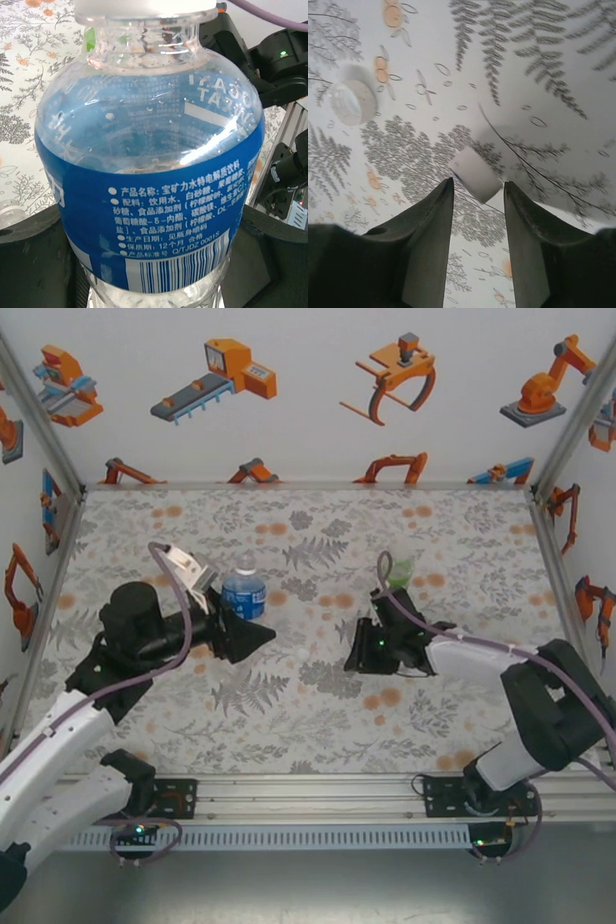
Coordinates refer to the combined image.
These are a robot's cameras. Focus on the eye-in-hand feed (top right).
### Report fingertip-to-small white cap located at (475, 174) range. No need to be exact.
1 centimetre

